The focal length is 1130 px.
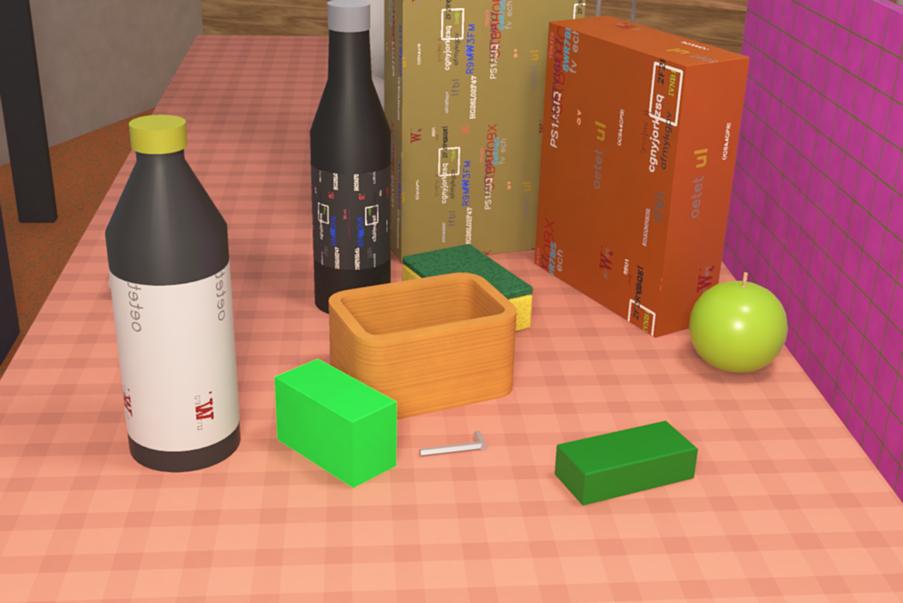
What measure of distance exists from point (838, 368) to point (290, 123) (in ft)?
2.53

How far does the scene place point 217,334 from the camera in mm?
649

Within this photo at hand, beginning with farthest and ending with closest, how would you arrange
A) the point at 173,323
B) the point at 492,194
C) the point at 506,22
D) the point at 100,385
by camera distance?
the point at 492,194 > the point at 506,22 > the point at 100,385 > the point at 173,323

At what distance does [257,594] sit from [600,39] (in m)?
0.47

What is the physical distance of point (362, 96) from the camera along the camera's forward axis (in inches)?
31.73

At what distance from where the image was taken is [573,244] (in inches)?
35.91

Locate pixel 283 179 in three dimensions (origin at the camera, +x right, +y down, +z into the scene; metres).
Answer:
(-0.170, -0.124, 1.148)

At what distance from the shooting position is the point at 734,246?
1876 millimetres

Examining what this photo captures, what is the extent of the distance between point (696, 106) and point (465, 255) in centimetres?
21.8

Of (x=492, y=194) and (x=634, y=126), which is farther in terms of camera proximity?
(x=492, y=194)

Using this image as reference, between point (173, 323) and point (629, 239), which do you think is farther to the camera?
point (629, 239)

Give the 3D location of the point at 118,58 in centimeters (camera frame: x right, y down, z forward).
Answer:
(-112.9, -82.3, 383.7)

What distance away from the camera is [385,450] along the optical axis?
67.0cm

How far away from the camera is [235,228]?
3.362 feet

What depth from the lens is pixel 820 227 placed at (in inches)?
60.24

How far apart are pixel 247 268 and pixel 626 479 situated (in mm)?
417

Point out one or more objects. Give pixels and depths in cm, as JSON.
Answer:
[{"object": "bottle", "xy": [173, 307], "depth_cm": 62.6}]

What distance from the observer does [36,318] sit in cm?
85.0
